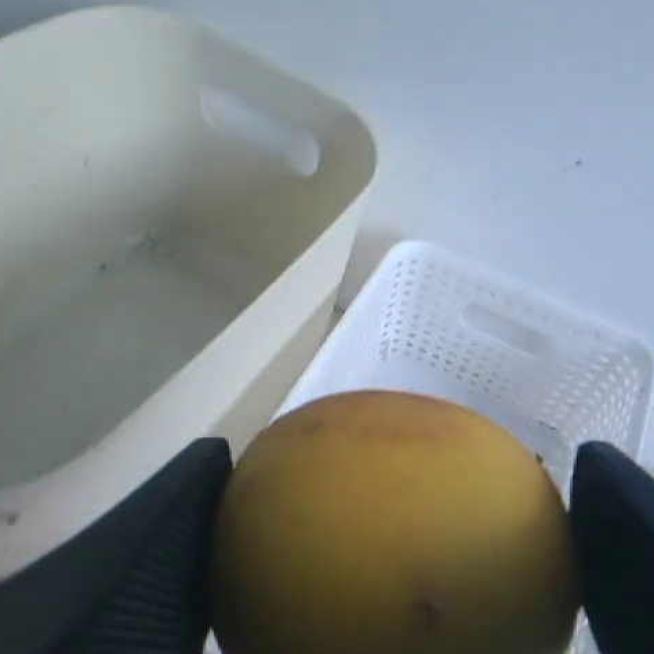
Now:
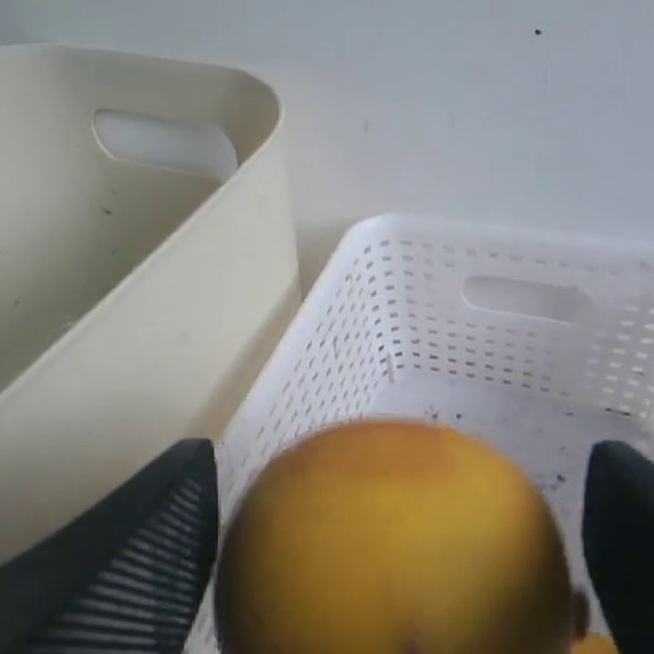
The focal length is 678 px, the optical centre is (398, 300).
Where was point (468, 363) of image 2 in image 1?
[447, 362]
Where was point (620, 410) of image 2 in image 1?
[549, 425]
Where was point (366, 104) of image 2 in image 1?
[434, 159]
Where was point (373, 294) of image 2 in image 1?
[392, 295]
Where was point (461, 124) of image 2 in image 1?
[500, 198]
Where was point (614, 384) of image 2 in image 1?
[551, 406]
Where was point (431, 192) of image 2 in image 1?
[461, 234]
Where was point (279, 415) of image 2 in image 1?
[320, 381]
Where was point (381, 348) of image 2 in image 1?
[384, 334]
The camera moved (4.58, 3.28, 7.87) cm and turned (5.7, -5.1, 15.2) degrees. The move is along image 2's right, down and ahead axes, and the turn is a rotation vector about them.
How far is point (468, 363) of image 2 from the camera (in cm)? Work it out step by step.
Match in image 1: (447, 362)
Lens distortion: small
Without the rotation = (447, 362) rotated by (-5.7, 5.1, -15.2) degrees = (533, 408)
Disparity in x = 533 - 468 = 65 px
Pixels from centre = 533 - 398 = 135 px
Depth = (focal length * move right - pixels from centre * move ahead) / disparity = (678 * 4.58 - 135 * 7.87) / 65 = (3105.24 - 1062.45) / 65 = 2042.79 / 65 = 31.4 cm
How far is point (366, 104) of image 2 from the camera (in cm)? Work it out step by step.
Match in image 1: (434, 159)
Lens distortion: small
Without the rotation = (434, 159) rotated by (-5.7, 5.1, -15.2) degrees = (464, 214)
Disparity in y = 214 - 104 = 110 px
Pixels from centre = 214 - 300 = -86 px
Depth = (focal length * move down - pixels from centre * move ahead) / disparity = (678 * 3.28 - (-86) * 7.87) / 110 = (2223.84 - (-676.82)) / 110 = 2900.66 / 110 = 26.4 cm
